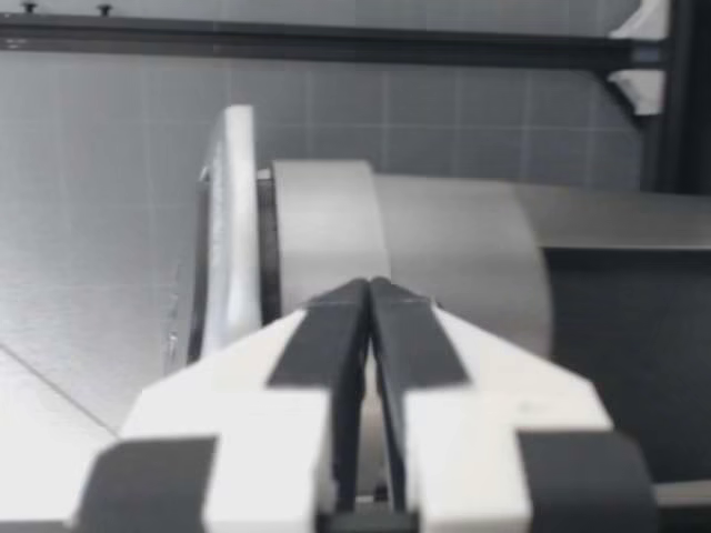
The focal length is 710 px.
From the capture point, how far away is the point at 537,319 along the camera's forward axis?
211mm

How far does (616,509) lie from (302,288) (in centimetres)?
14.2

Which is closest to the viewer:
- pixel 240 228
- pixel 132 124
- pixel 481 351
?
pixel 481 351

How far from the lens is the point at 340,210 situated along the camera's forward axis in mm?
208

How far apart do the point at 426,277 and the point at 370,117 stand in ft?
0.897

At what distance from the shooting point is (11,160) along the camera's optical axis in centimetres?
42.9

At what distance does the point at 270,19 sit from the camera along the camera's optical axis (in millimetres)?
436

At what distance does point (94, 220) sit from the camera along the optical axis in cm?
44.6

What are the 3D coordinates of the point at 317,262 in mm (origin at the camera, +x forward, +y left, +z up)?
(193, 16, 0)

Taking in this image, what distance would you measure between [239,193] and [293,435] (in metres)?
0.134

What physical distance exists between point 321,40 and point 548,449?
0.418 meters

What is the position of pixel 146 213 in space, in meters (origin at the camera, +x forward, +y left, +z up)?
(0.449, 0.147, 0.031)

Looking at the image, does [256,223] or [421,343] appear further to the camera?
[256,223]

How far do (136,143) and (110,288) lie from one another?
0.319ft

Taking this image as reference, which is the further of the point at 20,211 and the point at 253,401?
the point at 20,211

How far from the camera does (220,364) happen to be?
7.8 centimetres

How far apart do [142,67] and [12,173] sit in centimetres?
10.3

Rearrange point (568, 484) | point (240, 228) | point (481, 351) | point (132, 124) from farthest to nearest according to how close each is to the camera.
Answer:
point (132, 124) → point (240, 228) → point (481, 351) → point (568, 484)

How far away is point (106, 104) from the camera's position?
16.91 inches

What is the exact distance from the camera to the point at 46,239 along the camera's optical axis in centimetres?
44.6

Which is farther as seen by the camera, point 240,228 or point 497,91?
point 497,91

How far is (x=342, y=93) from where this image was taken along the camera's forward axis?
45.4 centimetres

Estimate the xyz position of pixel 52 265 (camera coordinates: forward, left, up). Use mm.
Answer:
(453, 208, -2)
